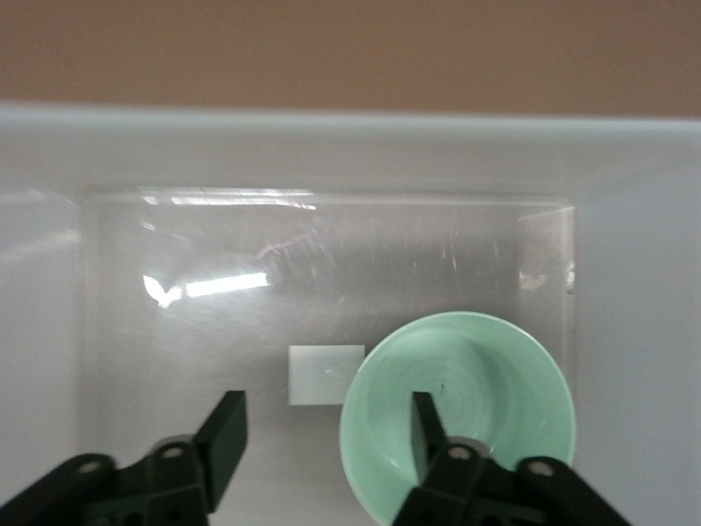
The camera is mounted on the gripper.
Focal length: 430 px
Query: How far into the scene is the bowl located at x=482, y=384, counting from the camera, in millimetres? A rough figure will do. Return JSON.
Result: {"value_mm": 260}
Query: From this vantage point, how far off is pixel x=13, y=258, in millimetres? A rough figure will do. Return JSON.
Result: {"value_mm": 202}
Query: Checking: how far is pixel x=554, y=137 from my camera right now, in millimetres? A rough figure will do. Return JSON.
Result: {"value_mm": 178}
Query: Using depth, how far is the bowl located at x=482, y=384 from pixel x=13, y=258, in millimetres? A rough figure will do. Return JSON.
Result: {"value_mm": 261}
